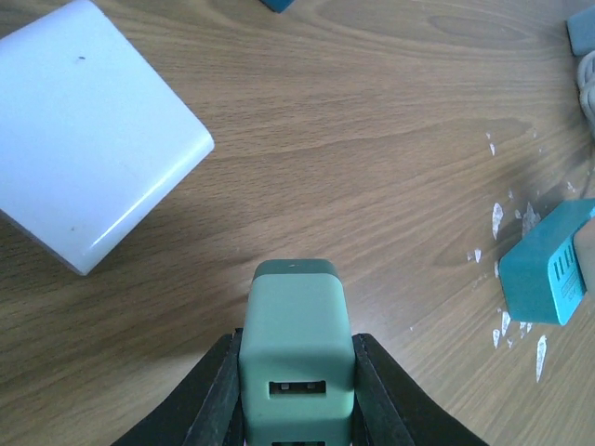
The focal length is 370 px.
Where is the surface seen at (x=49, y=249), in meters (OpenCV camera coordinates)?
(-0.057, 0.005, 0.083)

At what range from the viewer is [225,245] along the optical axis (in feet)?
0.443

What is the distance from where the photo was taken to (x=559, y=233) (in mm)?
269

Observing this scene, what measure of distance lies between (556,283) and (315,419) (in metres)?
0.229

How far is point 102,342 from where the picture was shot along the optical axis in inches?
4.28

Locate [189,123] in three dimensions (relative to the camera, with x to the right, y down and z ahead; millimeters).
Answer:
(-29, -28, 100)

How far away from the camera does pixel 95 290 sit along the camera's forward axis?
0.109 meters

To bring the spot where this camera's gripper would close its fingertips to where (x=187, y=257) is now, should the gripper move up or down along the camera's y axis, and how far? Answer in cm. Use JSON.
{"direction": "up", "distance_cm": 2.3}

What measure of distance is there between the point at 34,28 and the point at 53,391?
9.3 cm

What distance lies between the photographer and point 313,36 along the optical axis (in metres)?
0.170

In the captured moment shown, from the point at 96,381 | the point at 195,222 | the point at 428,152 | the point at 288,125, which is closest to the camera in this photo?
the point at 96,381

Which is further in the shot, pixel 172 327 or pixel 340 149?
pixel 340 149

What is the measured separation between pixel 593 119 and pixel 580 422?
316 millimetres

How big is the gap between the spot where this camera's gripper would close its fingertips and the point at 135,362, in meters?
0.055

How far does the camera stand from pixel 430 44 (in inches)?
9.07

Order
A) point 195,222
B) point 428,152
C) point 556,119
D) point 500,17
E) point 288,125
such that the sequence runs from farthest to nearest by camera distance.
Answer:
1. point 556,119
2. point 500,17
3. point 428,152
4. point 288,125
5. point 195,222

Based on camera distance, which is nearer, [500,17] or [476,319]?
[476,319]

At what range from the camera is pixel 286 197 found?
0.153 metres

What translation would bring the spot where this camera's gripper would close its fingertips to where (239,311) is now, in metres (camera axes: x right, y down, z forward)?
(-0.022, -0.003, 0.041)

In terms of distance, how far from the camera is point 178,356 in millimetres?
121

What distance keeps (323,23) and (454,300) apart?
6.74 inches

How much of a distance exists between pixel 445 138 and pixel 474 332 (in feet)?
0.408

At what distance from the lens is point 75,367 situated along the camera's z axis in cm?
10.4

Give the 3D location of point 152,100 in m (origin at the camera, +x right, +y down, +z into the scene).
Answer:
(-0.038, -0.033, 0.094)

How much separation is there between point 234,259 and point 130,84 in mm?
69

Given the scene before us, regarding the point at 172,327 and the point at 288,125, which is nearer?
the point at 172,327

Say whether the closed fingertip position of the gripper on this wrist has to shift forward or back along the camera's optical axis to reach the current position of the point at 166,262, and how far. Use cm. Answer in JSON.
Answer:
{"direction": "forward", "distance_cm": 2.7}
